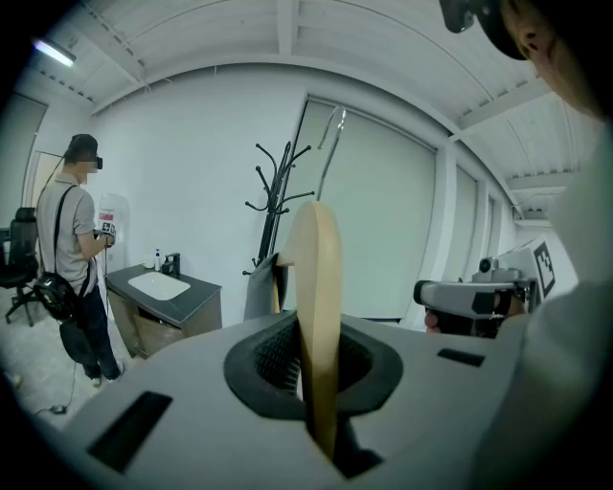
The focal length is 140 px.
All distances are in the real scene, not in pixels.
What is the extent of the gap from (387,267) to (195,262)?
168.0 cm

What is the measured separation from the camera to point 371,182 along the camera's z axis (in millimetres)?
1181

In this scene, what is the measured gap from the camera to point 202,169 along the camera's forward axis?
0.896 m

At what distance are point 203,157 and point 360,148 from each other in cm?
133.4

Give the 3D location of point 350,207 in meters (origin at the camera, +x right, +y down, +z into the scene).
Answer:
(0.364, -0.307, 1.182)

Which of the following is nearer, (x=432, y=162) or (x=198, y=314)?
(x=198, y=314)

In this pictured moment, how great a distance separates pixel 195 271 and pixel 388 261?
66.62 inches

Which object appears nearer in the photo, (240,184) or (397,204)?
(240,184)

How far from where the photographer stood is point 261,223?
0.987 metres

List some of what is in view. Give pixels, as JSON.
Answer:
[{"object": "garment", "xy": [259, 287]}]

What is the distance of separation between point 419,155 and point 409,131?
28.4 centimetres

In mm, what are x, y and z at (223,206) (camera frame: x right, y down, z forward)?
(-606, -269, 947)

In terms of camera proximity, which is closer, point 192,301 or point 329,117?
point 192,301

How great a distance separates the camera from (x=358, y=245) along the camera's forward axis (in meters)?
1.223

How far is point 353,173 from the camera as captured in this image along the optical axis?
1158 millimetres

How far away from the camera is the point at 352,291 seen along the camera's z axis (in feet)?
4.158

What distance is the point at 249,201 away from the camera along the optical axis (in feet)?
3.153

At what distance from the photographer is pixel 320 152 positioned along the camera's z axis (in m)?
1.117
